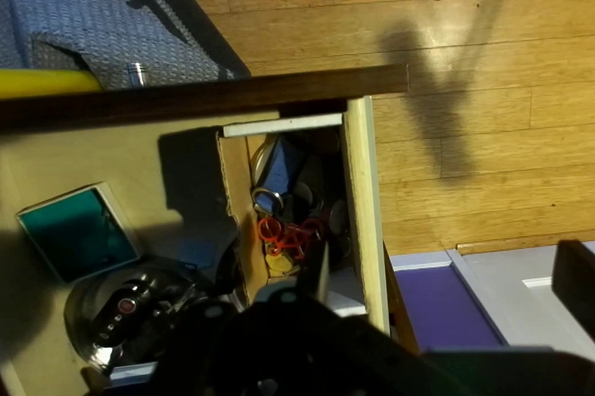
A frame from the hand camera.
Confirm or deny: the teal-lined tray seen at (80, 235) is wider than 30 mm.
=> yes
